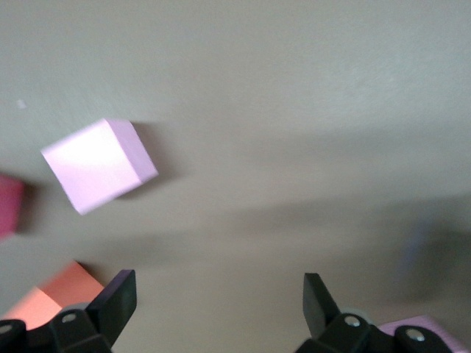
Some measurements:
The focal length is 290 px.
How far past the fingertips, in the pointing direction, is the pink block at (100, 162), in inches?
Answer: 3.2 inches
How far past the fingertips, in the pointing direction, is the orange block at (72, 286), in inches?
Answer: 4.6 inches
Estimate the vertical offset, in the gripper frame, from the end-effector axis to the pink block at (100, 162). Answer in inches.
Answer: Up: 2.8 inches
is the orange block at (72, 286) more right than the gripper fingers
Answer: No
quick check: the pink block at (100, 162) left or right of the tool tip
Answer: Left
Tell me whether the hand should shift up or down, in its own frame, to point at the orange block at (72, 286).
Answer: Down
